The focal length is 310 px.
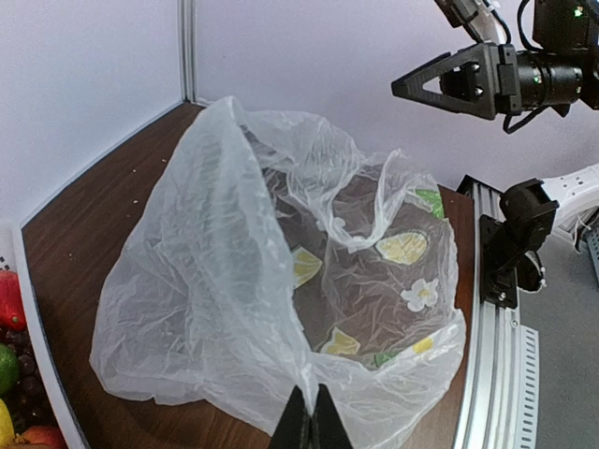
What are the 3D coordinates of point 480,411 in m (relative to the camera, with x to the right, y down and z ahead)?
(0.211, 0.216, 0.303)

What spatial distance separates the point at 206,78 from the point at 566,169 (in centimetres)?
85.7

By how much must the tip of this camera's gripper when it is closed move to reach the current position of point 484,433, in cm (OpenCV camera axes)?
(20.9, 18.5, 19.0)

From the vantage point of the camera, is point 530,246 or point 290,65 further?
point 290,65

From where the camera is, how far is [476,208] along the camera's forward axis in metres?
0.563

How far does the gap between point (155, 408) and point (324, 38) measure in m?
0.651

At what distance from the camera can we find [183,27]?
588 mm

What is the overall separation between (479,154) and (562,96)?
36.8 centimetres

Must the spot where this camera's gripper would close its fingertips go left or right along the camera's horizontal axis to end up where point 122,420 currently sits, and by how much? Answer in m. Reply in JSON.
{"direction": "left", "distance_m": 0.194}

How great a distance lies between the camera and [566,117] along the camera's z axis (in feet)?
1.440

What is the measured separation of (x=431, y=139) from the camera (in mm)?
595

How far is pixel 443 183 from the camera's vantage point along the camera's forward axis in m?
0.654

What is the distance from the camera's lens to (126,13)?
0.438 meters

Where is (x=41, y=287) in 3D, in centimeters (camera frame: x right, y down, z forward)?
(-36.8, 7.4, 32.6)

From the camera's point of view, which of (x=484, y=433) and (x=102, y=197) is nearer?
(x=484, y=433)

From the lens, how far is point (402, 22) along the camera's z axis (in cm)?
46.1

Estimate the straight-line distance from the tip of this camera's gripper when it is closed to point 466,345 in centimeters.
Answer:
35.5

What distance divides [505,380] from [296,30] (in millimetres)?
699

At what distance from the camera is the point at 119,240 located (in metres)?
0.401

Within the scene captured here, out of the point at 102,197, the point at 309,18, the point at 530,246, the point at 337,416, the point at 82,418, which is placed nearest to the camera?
the point at 337,416

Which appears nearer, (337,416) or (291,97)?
(337,416)

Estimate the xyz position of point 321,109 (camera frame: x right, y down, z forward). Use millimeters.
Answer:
(30, -268, 646)

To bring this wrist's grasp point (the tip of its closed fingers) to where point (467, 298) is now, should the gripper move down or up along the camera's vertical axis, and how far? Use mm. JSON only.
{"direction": "down", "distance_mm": 42}

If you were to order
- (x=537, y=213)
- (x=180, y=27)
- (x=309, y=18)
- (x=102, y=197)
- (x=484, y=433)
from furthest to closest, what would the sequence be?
(x=180, y=27) → (x=309, y=18) → (x=102, y=197) → (x=537, y=213) → (x=484, y=433)

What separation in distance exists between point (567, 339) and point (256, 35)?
0.828 meters

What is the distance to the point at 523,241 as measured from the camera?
386 mm

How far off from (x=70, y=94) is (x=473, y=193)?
0.808 metres
